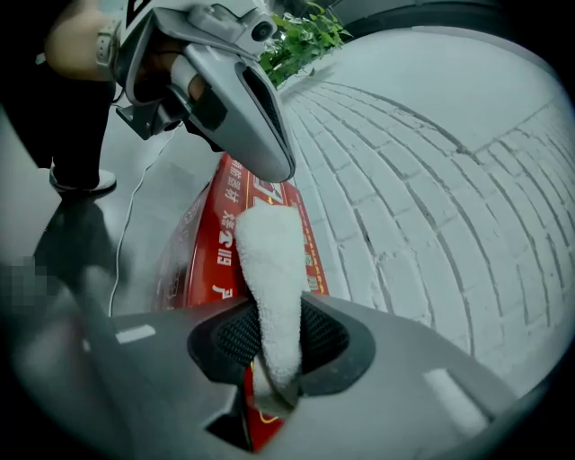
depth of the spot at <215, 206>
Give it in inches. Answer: 5 in
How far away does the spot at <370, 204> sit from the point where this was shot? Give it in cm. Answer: 26 cm
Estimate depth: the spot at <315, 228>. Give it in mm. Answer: 329 mm
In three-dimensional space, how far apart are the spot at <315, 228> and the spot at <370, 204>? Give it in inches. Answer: 5 in
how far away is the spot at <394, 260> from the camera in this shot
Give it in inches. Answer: 8 in
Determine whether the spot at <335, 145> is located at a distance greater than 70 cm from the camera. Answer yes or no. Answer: no
